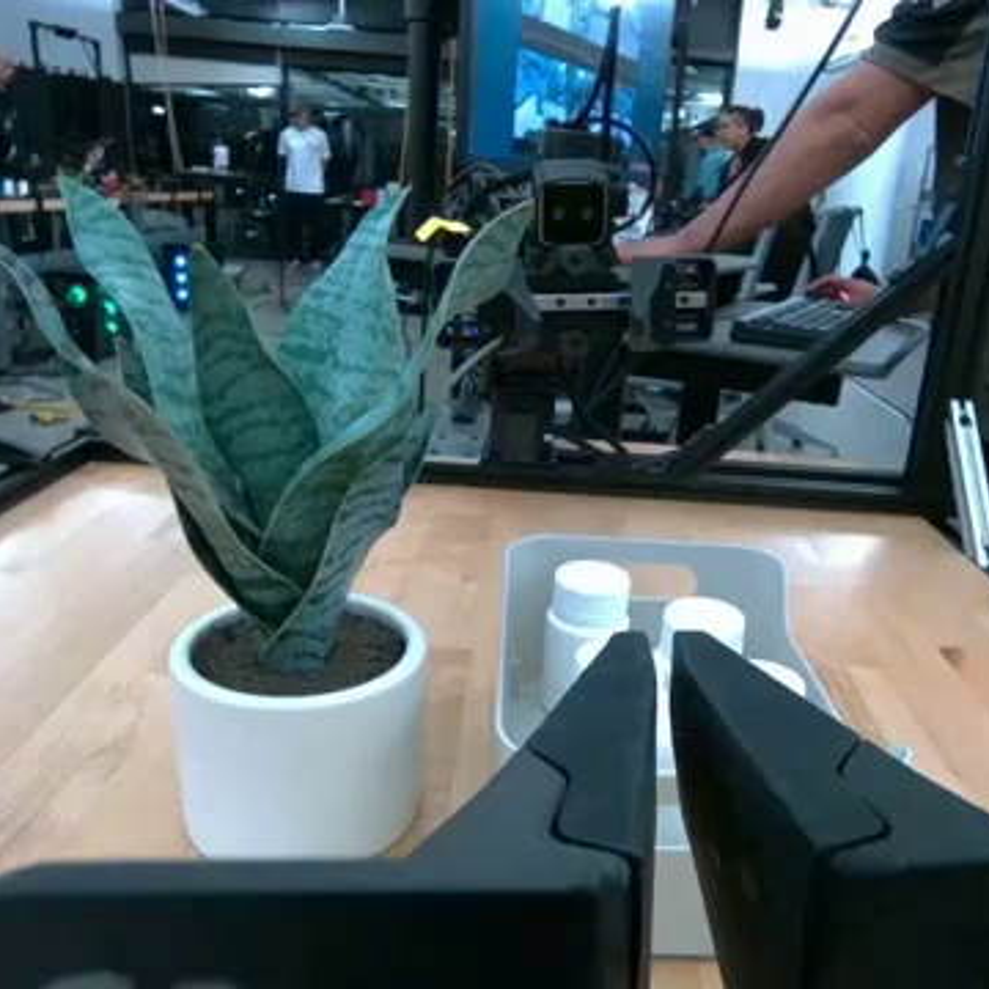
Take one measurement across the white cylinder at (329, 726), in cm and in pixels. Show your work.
Physical size ≈ 8.7 cm
Edge pixels: (176, 733), (421, 722)
Size in pixels = √((421 - 176)² + (733 - 722)²) = 245 px
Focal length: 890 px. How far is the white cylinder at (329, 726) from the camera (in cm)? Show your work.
Depth = focal length × physical size / size in pixels = 890 × 8.7 / 245 = 31.6 cm
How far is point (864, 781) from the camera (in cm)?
6.7
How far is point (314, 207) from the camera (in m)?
4.209
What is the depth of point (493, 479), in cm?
76.8
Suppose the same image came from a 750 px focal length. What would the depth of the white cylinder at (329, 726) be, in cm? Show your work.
Depth = focal length × physical size / size in pixels = 750 × 8.7 / 245 = 26.6 cm
